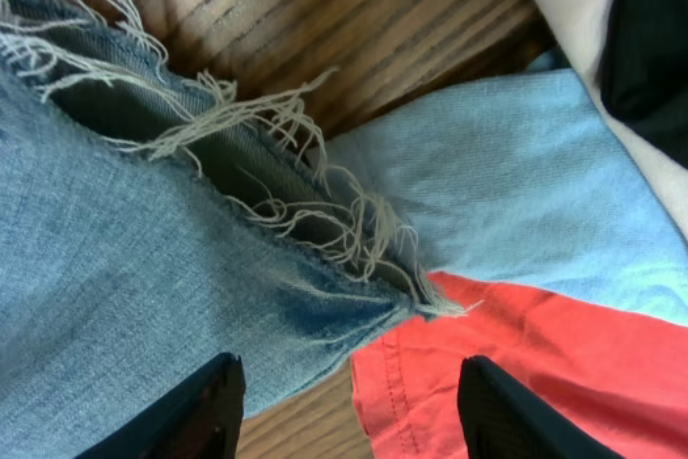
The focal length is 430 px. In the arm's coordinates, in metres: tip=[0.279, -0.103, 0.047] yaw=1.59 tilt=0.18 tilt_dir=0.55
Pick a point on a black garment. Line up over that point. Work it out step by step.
Black garment: pixel (687, 60)
Where the gripper would land: (339, 275)
Error right in the image ≈ 0.073 m
Error up in the image ≈ 0.061 m
Image right, in the arm's axes = (cos(yaw), sin(yaw)) = (cos(1.59), sin(1.59)) = (-0.019, 1.000)
Image up, in the arm's axes = (-sin(yaw), cos(yaw)) = (-1.000, -0.019)
Move = error right × image right + error up × image up = 0.073 × (-0.019, 1.000) + 0.061 × (-1.000, -0.019) = (-0.062, 0.072) m
Goal = tip + move = (0.279, -0.103) + (-0.062, 0.072) = (0.217, -0.031) m
Length of the move = √((-0.062)² + 0.072²) = 0.095 m
Lined up already (within 0.02 m)? 0.095 ≥ 0.02, so no
